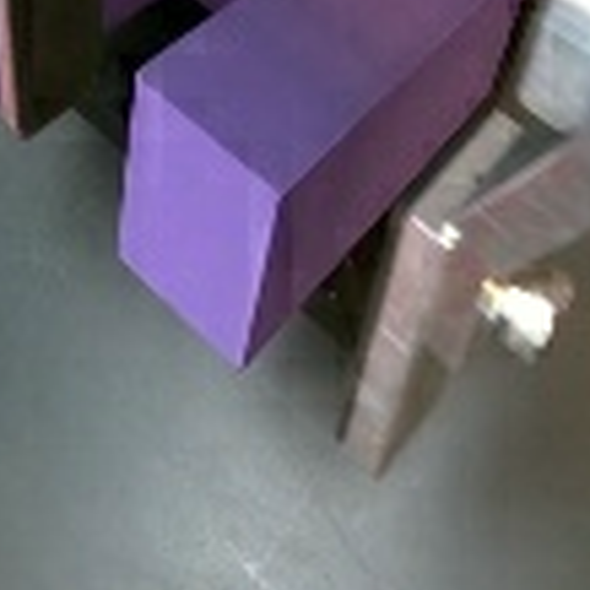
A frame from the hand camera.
* **the spot at pixel [414, 322] vs the spot at pixel [181, 262] nearer camera:** the spot at pixel [414, 322]
* **the spot at pixel [127, 94] distance to camera:** 20cm
* **depth at the spot at pixel [289, 543]:** 21cm
* **the spot at pixel [213, 83] depth (from camera):** 14cm
* **viewer distance to the spot at pixel [267, 121]:** 14cm
* **camera depth of the spot at pixel [94, 2]:** 17cm
